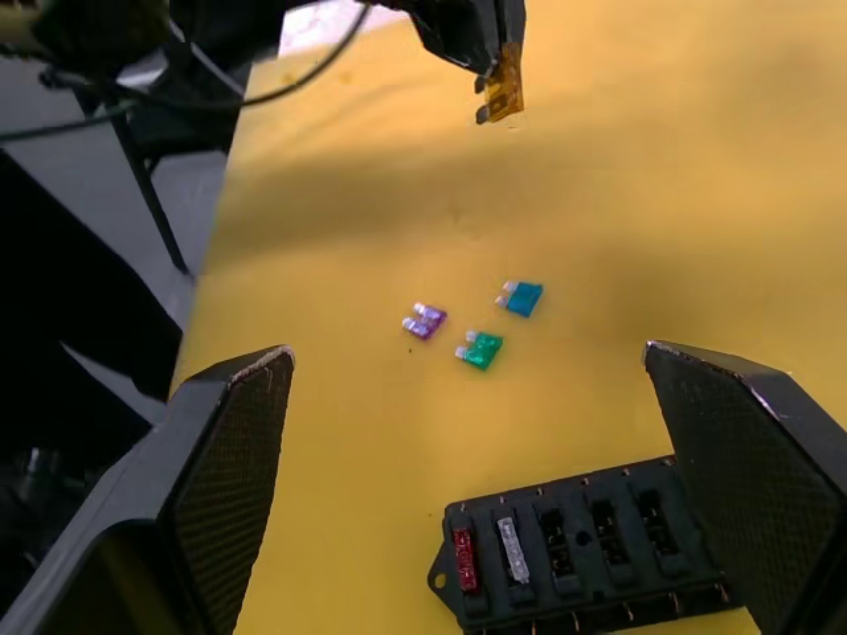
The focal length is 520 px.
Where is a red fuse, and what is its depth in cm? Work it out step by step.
Pixel: (463, 558)
Endpoints: (460, 530), (471, 592)
Size in pixels = √((471 - 460)² + (592 - 530)²) = 63 px
Actual size ≈ 1.9 cm
Depth = focal length × actual size / size in pixels = 520 × 1.9 / 63 = 15.7 cm
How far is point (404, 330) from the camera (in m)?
0.258
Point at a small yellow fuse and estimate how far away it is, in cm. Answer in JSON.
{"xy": [503, 94], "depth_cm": 18.3}
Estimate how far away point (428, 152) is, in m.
0.335
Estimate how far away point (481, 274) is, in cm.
26.8
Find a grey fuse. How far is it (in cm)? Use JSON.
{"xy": [514, 548], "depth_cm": 16.1}
